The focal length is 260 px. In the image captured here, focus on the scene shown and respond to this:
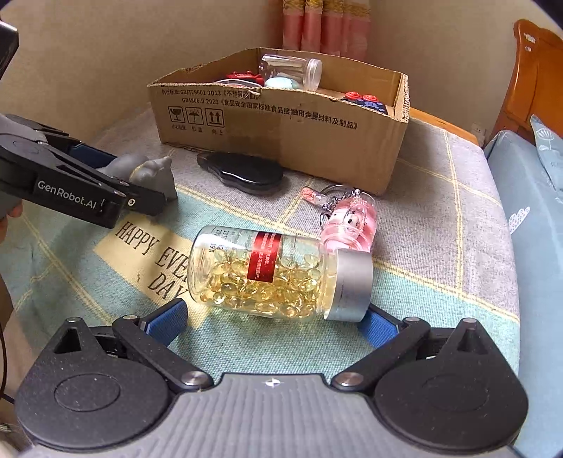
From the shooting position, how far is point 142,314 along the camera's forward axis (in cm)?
15.0

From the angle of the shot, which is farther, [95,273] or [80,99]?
[80,99]

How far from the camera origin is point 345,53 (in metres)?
0.753

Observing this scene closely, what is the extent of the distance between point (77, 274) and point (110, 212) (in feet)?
0.342

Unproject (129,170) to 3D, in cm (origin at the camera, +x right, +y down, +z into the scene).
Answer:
(-11.5, -5.7, 18.4)

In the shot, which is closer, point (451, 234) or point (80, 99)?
point (451, 234)

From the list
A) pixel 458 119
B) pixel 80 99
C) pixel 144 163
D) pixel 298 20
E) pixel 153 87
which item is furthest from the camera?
pixel 458 119

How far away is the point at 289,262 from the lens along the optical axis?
12.5 cm

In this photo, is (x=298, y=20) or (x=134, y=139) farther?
(x=298, y=20)

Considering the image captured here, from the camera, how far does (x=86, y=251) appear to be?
182 mm

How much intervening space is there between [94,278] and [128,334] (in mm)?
127

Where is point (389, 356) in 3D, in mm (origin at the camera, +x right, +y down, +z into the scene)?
(34, 33, 65)

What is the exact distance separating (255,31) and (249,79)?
44.1 cm

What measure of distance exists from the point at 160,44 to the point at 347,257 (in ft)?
1.601

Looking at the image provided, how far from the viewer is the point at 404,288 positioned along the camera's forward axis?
0.535 ft

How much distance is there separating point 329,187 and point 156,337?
182 mm

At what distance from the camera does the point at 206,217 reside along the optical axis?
205 millimetres

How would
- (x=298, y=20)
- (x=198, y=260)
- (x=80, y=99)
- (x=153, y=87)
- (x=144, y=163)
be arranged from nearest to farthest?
(x=198, y=260)
(x=144, y=163)
(x=153, y=87)
(x=80, y=99)
(x=298, y=20)

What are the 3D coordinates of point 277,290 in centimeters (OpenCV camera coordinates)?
(0.2, 2.4, 12.6)

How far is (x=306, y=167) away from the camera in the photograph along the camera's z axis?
0.739ft

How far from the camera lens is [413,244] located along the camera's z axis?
18.7 cm

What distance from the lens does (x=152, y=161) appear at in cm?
19.0

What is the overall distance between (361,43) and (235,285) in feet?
3.690
